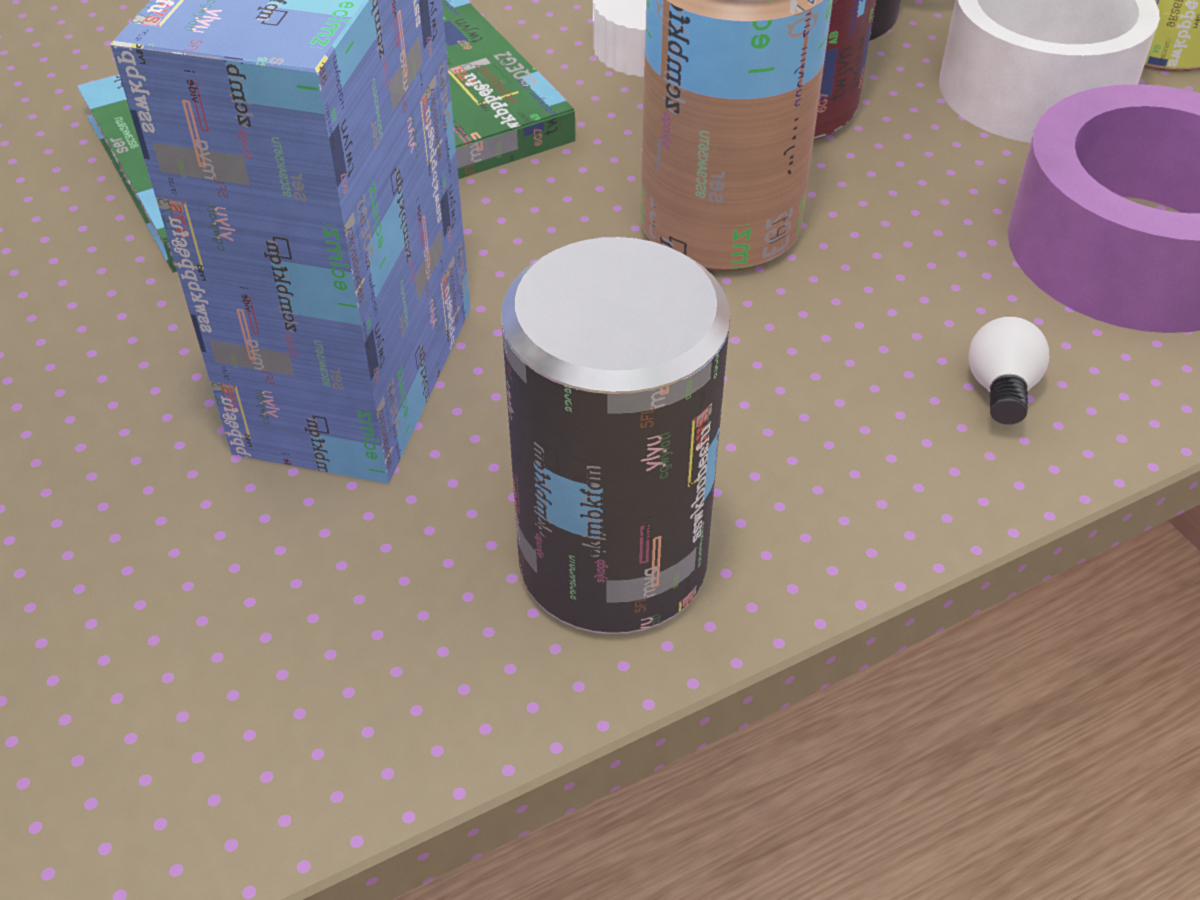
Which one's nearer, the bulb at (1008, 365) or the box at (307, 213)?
the box

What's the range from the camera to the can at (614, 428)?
0.379m

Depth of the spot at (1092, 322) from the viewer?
0.564m

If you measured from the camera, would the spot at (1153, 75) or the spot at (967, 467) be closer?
the spot at (967, 467)

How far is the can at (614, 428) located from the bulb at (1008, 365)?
0.203m

